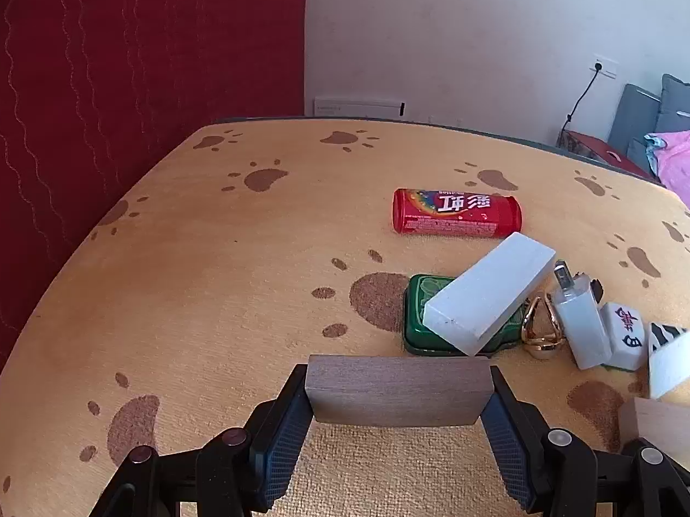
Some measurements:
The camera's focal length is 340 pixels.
[request] The camera is staying still. Which way should the red candy tube move so it's centred from side to side in the photo? Return JSON.
[reply] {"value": "left"}
[request] Is the green tin at column 415, row 317 supposed to come closer to the camera or go farther from the camera to get to the dark wooden block at column 398, row 390? Return JSON.
[reply] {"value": "closer"}
[request] which way does the green tin at column 415, row 317 move in the image to get to the red candy tube, up or down? Return JSON.
[reply] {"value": "up"}
[request] how far and which way, in camera directions (left/right, up/down, forward/back), is the red candy tube at column 457, row 212 from the dark wooden block at column 398, row 390? Give it in m. Positive means right and up and forward. Return JSON.
[reply] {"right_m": 0.041, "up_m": 0.081, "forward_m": 0.120}
